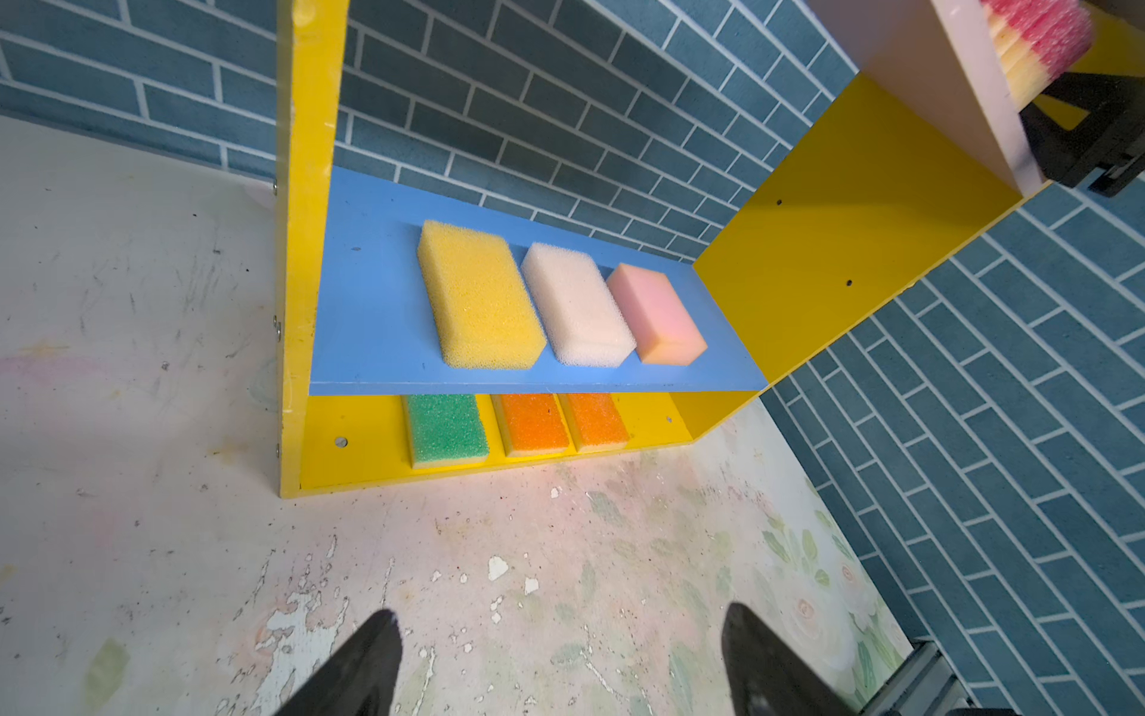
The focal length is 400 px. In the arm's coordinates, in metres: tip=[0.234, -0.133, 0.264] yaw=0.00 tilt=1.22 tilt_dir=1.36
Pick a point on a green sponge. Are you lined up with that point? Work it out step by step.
Green sponge: pixel (445, 428)
Going straight down, the gripper lands at: (358, 712)
Gap right in the picture ≈ 0.013 m
Gap up in the picture ≈ 0.196 m
Picture right, in the arm's axes = (cos(yaw), sin(yaw)) = (cos(0.00), sin(0.00)) = (1.000, 0.000)
Picture up, in the arm's axes = (-sin(yaw), cos(yaw)) = (0.000, 1.000)
Move = gap right × picture right + gap up × picture up = 0.013 × (1.000, 0.000) + 0.196 × (0.000, 1.000) = (0.013, 0.196) m
Target = tip + move = (0.234, -0.133) + (0.013, 0.196) = (0.247, 0.063) m
Distance to move = √(0.013² + 0.196²) = 0.196 m
Lined up (within 0.02 m)? 0.196 ≥ 0.02, so no
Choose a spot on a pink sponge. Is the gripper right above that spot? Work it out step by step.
Pink sponge: pixel (657, 317)
Going straight down, the gripper lands at: (358, 712)
Gap right in the picture ≈ 0.158 m
Gap up in the picture ≈ 0.275 m
Picture right, in the arm's axes = (cos(yaw), sin(yaw)) = (cos(0.00), sin(0.00)) = (1.000, 0.000)
Picture up, in the arm's axes = (-sin(yaw), cos(yaw)) = (0.000, 1.000)
Move = gap right × picture right + gap up × picture up = 0.158 × (1.000, 0.000) + 0.275 × (0.000, 1.000) = (0.158, 0.275) m
Target = tip + move = (0.234, -0.133) + (0.158, 0.275) = (0.392, 0.142) m
Distance to move = √(0.158² + 0.275²) = 0.317 m
Lined up (within 0.02 m)? 0.317 ≥ 0.02, so no
